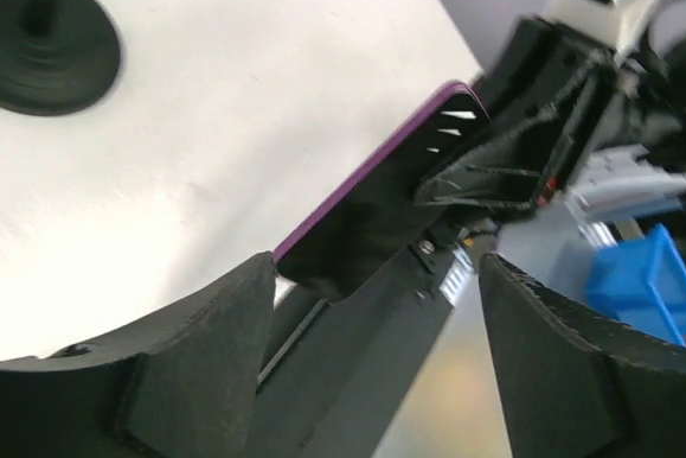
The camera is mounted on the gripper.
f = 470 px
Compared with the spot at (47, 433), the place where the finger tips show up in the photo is higher.
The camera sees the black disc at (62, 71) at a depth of 32.3cm.
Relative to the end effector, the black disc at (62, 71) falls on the left.
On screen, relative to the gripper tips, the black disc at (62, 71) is higher.
